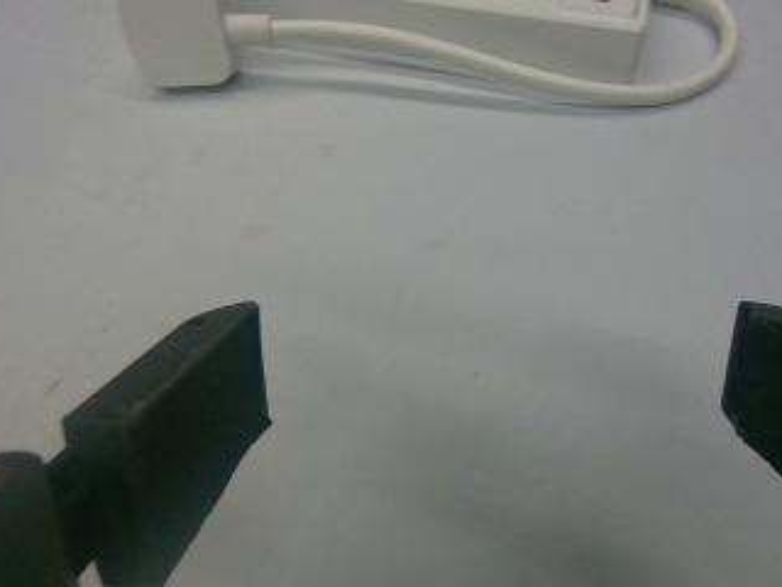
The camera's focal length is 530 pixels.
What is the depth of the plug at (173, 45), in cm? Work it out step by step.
Real size ≈ 3.6 cm
Edges: (130, 45), (228, 45)
Size in the image = 228 - 130 = 98 px
Distance from the camera = focal length × real size / size in the image = 530 × 3.6 / 98 = 19.5 cm
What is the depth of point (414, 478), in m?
0.132
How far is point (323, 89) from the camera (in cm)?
21.4
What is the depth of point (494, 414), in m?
0.141
